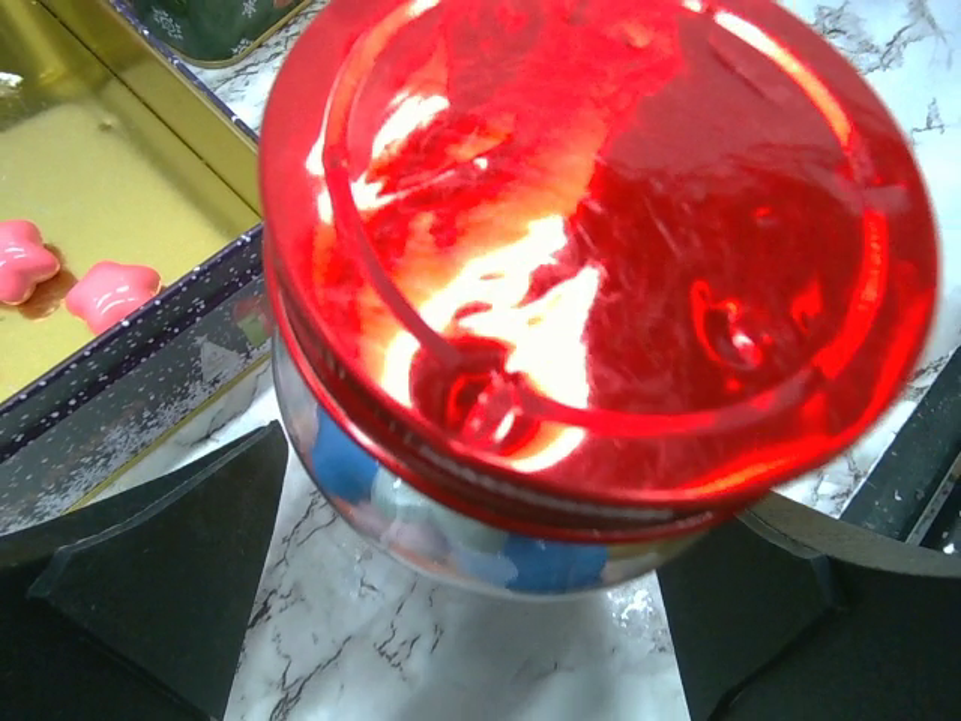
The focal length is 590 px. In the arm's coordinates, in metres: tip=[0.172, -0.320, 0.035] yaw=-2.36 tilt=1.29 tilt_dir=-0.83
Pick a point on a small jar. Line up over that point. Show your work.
Small jar: at (602, 254)
Going straight down, the gripper lands at: (458, 442)
Offset right in the picture ≈ 0.001 m
Offset up in the picture ≈ -0.016 m (as if seen from straight overhead; perspective puts the point's pixel above the landing spot)
Picture right, in the arm's axes = (cos(yaw), sin(yaw)) = (cos(-2.36), sin(-2.36)) = (-0.710, -0.704)
Picture up, in the arm's axes = (-sin(yaw), cos(yaw)) = (0.704, -0.710)
Move = offset right × picture right + offset up × picture up = 0.001 × (-0.710, -0.704) + (-0.016) × (0.704, -0.710) = (-0.012, 0.011) m
Goal = tip + move = (0.172, -0.320) + (-0.012, 0.011) = (0.160, -0.309) m
Length of the move = √((-0.012)² + 0.011²) = 0.016 m
Already lined up (within 0.02 m)? 0.016 < 0.02, so yes
